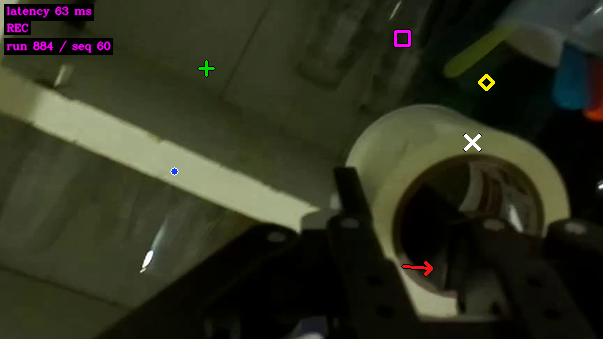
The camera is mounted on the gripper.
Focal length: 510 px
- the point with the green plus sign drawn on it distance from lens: 22 inches
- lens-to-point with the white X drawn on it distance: 6 inches
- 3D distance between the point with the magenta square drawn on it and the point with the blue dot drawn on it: 14 inches
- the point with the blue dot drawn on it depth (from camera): 11 inches
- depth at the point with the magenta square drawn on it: 21 inches
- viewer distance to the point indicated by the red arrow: 5 inches
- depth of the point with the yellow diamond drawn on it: 21 inches
